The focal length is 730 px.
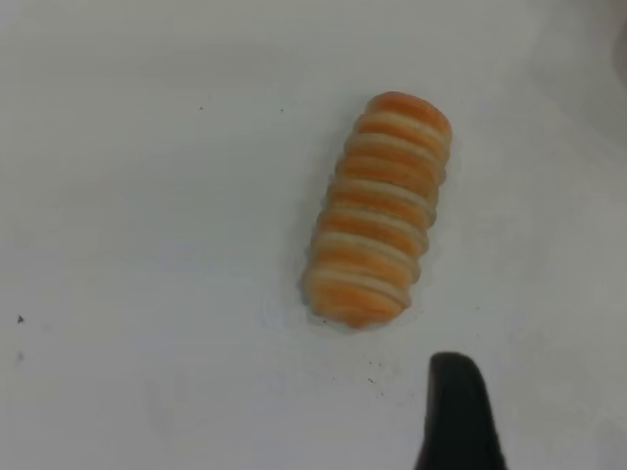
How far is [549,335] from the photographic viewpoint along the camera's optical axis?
0.432 meters

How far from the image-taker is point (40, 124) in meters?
0.448

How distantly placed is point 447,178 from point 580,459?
0.182 m

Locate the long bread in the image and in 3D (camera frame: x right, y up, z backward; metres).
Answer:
[379,207], at (0.037, 0.015, -0.408)

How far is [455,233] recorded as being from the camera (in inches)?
17.72

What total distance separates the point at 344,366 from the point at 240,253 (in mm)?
89

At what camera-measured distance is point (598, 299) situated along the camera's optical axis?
0.443m

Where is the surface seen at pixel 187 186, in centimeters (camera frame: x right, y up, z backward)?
(-7.5, 2.9, -44.3)

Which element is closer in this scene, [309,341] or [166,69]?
[309,341]

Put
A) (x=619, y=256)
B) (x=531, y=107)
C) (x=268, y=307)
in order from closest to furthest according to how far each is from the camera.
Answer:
1. (x=268, y=307)
2. (x=619, y=256)
3. (x=531, y=107)

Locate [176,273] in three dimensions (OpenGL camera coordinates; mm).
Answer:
(-78, -22, -423)

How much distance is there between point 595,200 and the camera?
46.8 cm

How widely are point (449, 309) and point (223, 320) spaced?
132 mm

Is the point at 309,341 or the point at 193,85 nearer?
the point at 309,341

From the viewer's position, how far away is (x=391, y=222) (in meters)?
0.403

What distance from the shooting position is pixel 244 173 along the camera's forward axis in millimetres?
450

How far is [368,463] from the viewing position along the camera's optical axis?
0.395 m

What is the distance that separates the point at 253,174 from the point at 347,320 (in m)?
0.112
